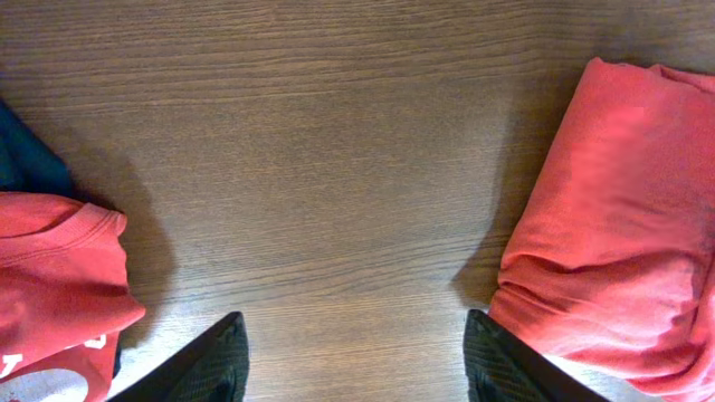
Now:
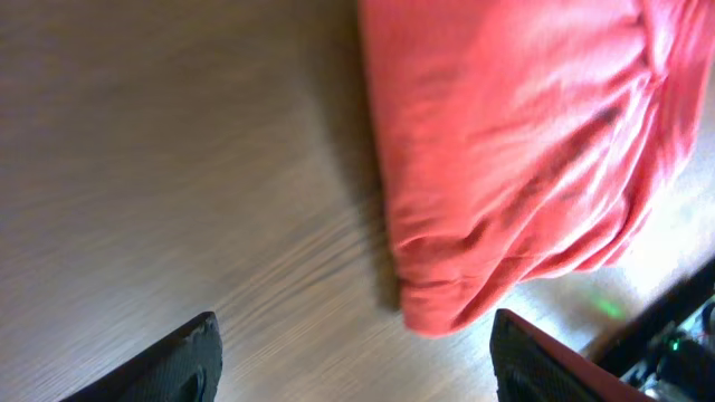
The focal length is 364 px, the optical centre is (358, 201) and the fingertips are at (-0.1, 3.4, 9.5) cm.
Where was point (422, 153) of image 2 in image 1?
[573, 189]
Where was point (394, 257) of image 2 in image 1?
[505, 264]
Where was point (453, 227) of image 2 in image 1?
[563, 259]
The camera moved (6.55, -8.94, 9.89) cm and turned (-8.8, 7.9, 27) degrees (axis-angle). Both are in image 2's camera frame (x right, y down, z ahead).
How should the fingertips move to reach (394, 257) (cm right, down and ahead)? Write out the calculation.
Match in image 1: (505, 264)
Lens distortion: small
Corrected for the turn = (505, 264) rotated by (8.8, -7.9, -27) degrees = (450, 149)
Disparity in y = 149 − 257 = -108 px
Pixels from centre = 149 − 201 = -52 px
Depth = (focal length × move down − pixels from centre × move ahead) / disparity = (364 × (-8.94) − (-52) × 9.89) / (-108) = (-3254.16 − (-514.28)) / (-108) = -2739.88 / (-108) = 25.4 cm
Right of the camera = (x − centre x) × depth / focal length = (394 − 358) × 25.4 / 364 = 2.5 cm
Down from the camera = (y − centre y) × depth / focal length = (257 − 201) × 25.4 / 364 = 3.9 cm
From the fingertips = (right, down, depth) − fingertips = (2.5, 3.9, 25.4) − (-0.1, 3.4, 9.5) = (2.6, 0.5, 15.9) cm
Between the fingers? no
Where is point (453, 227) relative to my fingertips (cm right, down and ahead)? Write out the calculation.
Match in image 1: (563, 259)
Lens distortion: small
Corrected for the turn = (563, 259) rotated by (8.8, -7.9, -27) degrees = (495, 121)
Disparity in y = 121 − 227 = -106 px
Pixels from centre = 121 − 201 = -80 px
Depth = (focal length × move down − pixels from centre × move ahead) / disparity = (364 × (-8.94) − (-80) × 9.89) / (-106) = (-3254.16 − (-791.2)) / (-106) = -2462.96 / (-106) = 23.2 cm
Right of the camera = (x − centre x) × depth / focal length = (453 − 358) × 23.2 / 364 = 6.1 cm
Down from the camera = (y − centre y) × depth / focal length = (227 − 201) × 23.2 / 364 = 1.7 cm
From the fingertips = (right, down, depth) − fingertips = (6.1, 1.7, 23.2) − (-0.1, 3.4, 9.5) = (6.2, -1.7, 13.7) cm
Between the fingers? no
